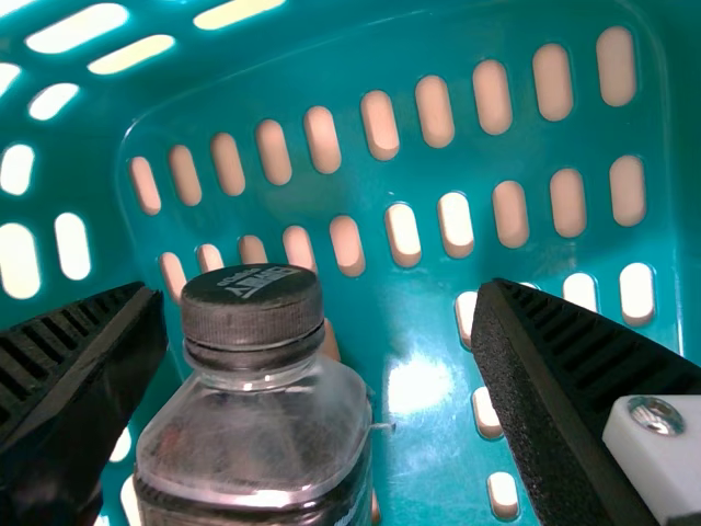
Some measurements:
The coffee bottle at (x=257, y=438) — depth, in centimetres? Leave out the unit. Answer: 10.8
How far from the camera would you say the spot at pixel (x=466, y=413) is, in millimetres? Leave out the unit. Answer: 162
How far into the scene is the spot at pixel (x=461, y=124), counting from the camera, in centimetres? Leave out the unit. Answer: 13.8
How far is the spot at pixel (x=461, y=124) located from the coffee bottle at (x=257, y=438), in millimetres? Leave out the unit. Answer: 111
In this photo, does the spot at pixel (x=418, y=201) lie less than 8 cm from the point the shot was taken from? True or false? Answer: false
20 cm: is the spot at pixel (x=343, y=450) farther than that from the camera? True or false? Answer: false
